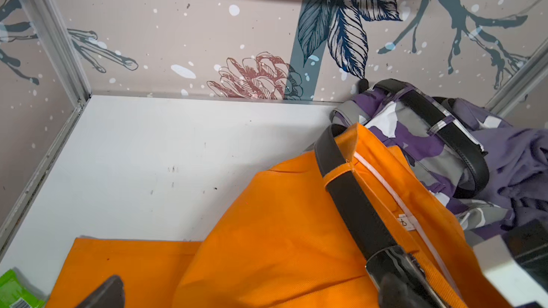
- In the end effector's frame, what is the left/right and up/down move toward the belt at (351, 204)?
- It's 11.4 centimetres right and 9.5 centimetres down.
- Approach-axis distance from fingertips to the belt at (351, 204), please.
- Looks like 16.0 centimetres.
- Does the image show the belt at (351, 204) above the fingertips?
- Yes.
